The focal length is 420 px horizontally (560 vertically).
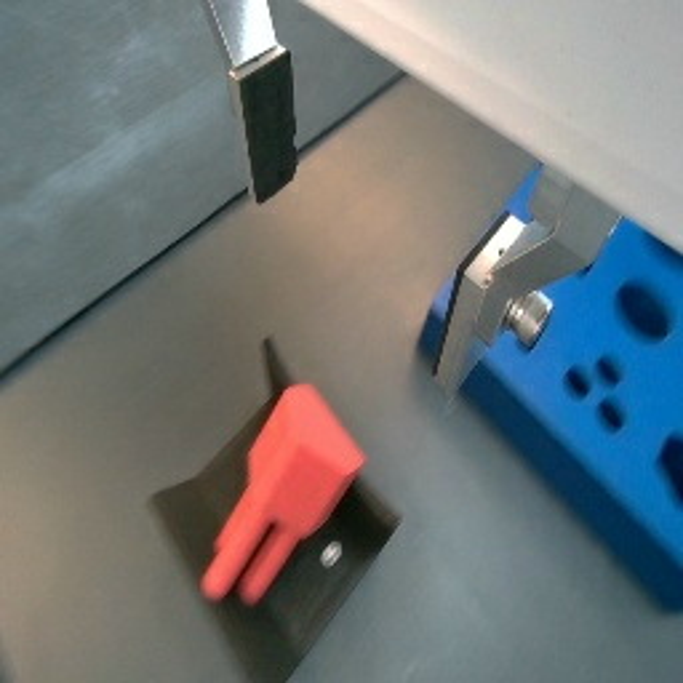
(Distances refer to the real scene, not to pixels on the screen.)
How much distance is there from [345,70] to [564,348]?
1.026 ft

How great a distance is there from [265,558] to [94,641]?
0.401 feet

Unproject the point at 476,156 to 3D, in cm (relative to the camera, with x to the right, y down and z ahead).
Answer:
(15.5, -15.1, 45.1)

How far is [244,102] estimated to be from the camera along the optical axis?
133 mm

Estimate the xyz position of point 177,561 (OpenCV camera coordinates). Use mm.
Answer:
(-109, 115, 288)

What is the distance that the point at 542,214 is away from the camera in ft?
0.319

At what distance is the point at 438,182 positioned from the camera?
43.3 cm

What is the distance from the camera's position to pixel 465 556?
0.980 feet

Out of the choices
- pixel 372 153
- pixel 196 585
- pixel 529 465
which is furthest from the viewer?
pixel 372 153

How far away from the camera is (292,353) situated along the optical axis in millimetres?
352

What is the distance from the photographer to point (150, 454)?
0.314 meters

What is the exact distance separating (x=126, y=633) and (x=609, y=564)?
34.0cm

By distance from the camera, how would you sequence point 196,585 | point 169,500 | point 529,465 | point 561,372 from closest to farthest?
point 196,585
point 169,500
point 561,372
point 529,465

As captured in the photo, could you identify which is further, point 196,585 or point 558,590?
point 558,590

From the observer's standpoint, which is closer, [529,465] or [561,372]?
[561,372]

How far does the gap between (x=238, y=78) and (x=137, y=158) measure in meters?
0.275

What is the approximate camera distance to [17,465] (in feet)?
1.006

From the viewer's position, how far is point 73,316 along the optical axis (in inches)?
13.68

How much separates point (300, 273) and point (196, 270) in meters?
0.094

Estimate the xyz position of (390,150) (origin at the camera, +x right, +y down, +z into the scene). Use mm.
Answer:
(61, -154, 447)

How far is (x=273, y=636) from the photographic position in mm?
260

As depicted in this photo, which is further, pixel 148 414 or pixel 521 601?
pixel 148 414

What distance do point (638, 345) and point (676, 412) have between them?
42 millimetres
